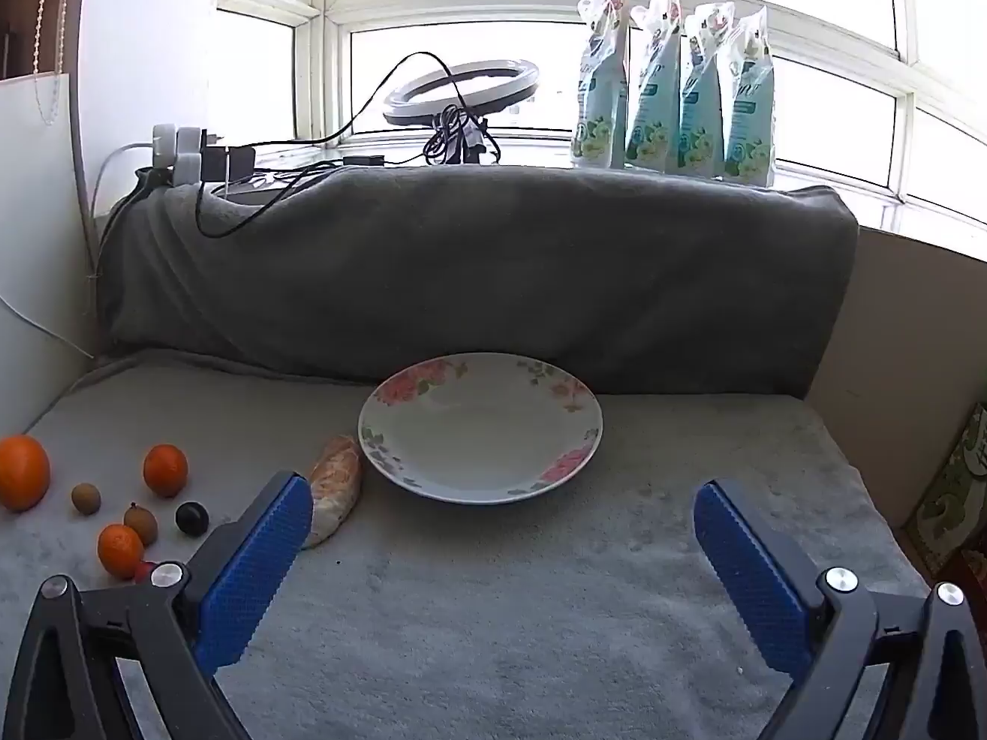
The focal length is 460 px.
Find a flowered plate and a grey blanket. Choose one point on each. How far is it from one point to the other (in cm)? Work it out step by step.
Flowered plate: pixel (457, 427), depth ≈ 36.1 cm
Grey blanket: pixel (632, 281), depth ≈ 36.1 cm
Difference across the image ≈ 18.2 cm
Depth difference = 36.1 − 36.1 = 0.0 cm
Total distance = √(difference across the image² + depth difference²) = √(18.2² + 0.0²) = 18.2 cm
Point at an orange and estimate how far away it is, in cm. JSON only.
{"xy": [123, 538], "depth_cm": 20.1}
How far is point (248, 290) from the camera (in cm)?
38.2
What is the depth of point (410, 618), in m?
0.215
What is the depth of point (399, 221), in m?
0.345
